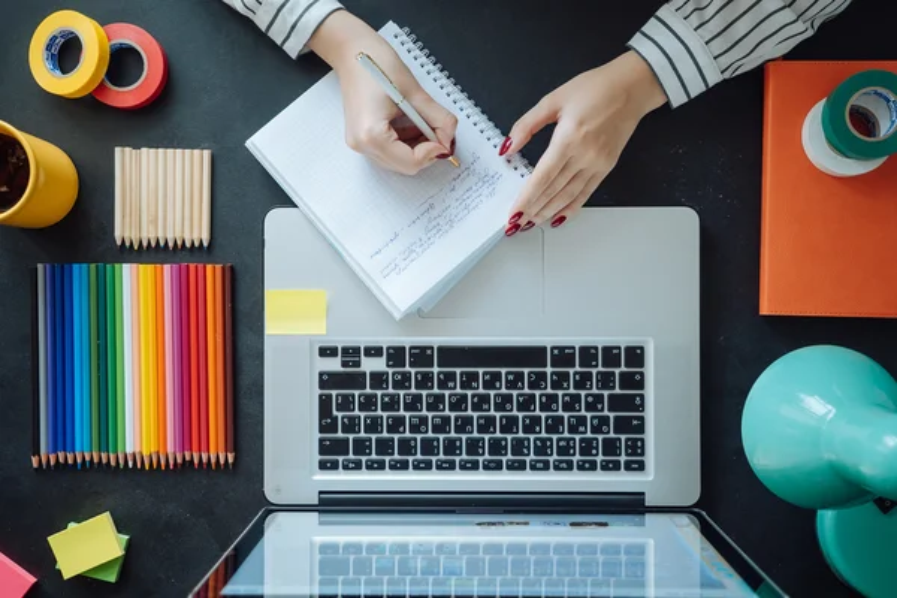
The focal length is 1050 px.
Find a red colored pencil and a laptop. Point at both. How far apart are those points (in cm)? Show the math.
Red colored pencil: at (193, 370), depth ≈ 90.5 cm
Laptop: at (495, 373), depth ≈ 88.3 cm
Gap across the image ≈ 25.8 cm
Depth gap = 90.5 − 88.3 = 2.2 cm
Total distance = √(gap across the image² + depth gap²) = √(25.8² + 2.2²) = 25.9 cm
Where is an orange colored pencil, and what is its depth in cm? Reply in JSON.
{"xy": [160, 370], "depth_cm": 90.3}
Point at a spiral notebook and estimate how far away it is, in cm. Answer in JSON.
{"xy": [387, 202], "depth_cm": 87.8}
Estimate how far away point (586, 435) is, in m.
0.880
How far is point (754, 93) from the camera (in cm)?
90.5
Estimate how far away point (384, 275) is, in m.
0.869
